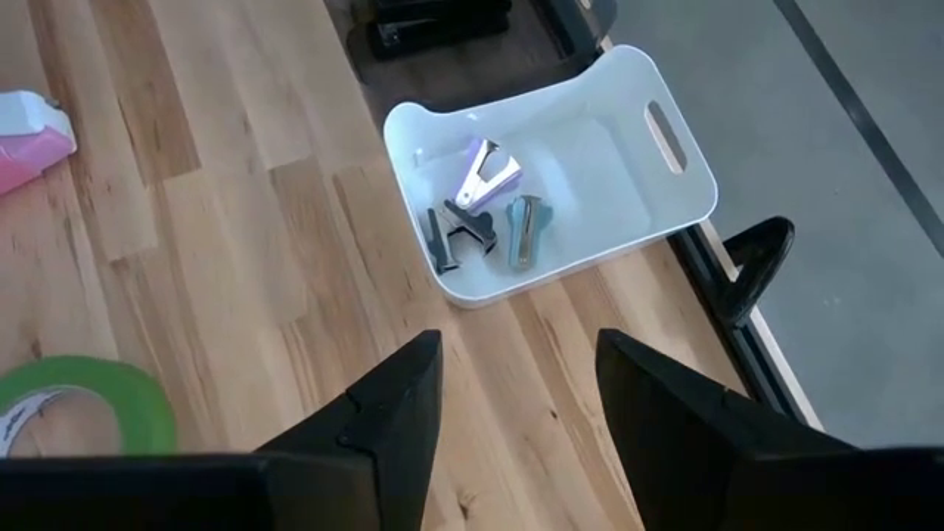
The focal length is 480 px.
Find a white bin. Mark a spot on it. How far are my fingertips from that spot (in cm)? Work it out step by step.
Where the fingertips would meet: pixel (526, 347), depth ~ 10.9 cm
White bin: pixel (627, 192), depth ~ 39.0 cm
Forward = object depth - fingertip depth = 39.0 - 10.9 = 28.1 cm
Right of the fingertips ~ 11.0 cm
Down from the fingertips ~ -7.9 cm
Straight-line distance = sqrt(forward**2 + right**2 + down**2) = sqrt(28.1**2 + 11.0**2 + (-7.9)**2) = 31.2 cm
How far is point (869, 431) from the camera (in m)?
1.264
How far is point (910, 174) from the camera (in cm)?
149.2
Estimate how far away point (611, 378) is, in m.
0.096
